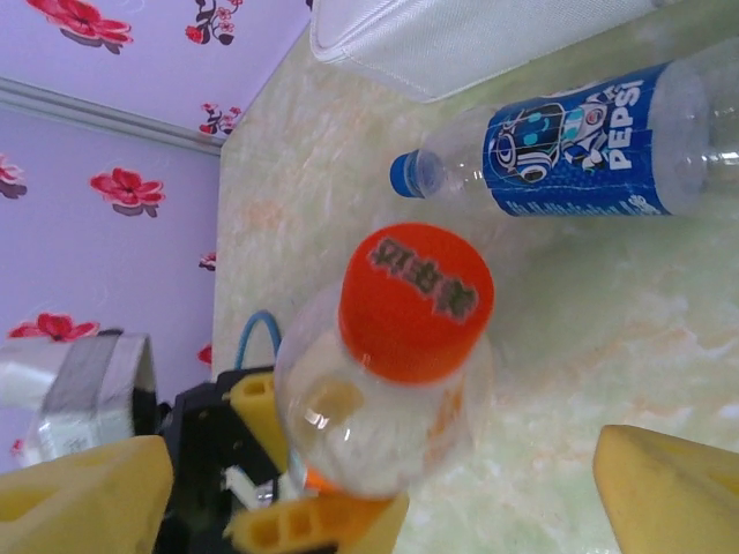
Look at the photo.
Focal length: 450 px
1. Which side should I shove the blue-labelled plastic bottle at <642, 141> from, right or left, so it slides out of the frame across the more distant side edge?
right
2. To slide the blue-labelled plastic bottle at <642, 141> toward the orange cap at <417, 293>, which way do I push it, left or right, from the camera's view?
left
